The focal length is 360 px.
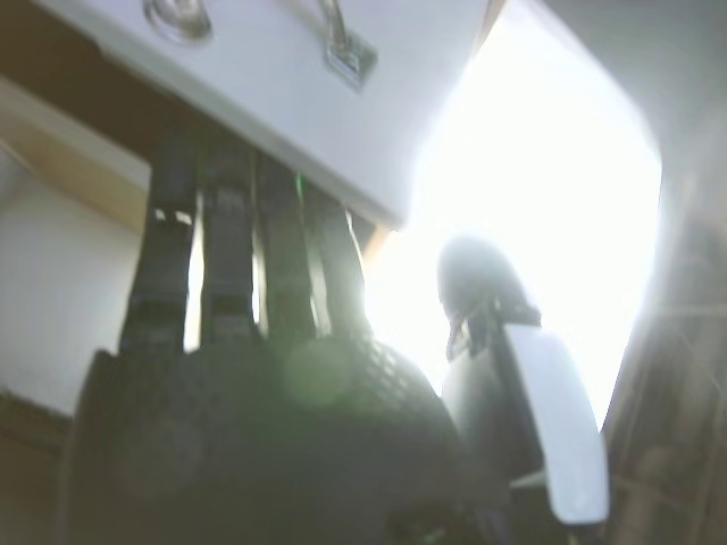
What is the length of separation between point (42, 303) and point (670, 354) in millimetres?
2172

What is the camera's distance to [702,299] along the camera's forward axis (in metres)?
1.594

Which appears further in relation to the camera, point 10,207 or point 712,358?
point 712,358

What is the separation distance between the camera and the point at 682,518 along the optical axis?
4.738 ft

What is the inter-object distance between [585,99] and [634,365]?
165.1 centimetres

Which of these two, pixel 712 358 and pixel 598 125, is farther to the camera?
pixel 712 358

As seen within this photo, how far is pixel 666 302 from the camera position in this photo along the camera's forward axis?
1701 mm

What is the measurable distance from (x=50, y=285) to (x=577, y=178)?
2.118 feet

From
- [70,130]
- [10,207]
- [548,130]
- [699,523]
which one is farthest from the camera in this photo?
[699,523]

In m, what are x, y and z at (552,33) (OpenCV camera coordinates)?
(0.277, -0.384, 0.512)

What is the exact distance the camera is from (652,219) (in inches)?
22.53

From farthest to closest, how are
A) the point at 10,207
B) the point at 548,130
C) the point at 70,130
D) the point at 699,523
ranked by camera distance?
the point at 699,523 > the point at 548,130 > the point at 10,207 > the point at 70,130

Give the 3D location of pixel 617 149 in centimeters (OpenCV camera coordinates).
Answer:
(39.8, -22.7, 55.2)

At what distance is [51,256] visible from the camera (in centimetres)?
30.0

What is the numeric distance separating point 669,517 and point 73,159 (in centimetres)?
222.3

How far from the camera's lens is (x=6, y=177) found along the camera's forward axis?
0.277 meters

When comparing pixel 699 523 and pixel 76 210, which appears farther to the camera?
pixel 699 523

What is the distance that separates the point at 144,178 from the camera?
0.577 ft

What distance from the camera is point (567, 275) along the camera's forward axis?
0.517 m

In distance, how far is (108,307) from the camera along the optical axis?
312 mm

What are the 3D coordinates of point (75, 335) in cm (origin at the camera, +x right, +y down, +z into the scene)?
(-24.9, 3.6, 30.0)

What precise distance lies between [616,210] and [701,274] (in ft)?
5.309

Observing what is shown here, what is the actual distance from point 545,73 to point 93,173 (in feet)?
1.889
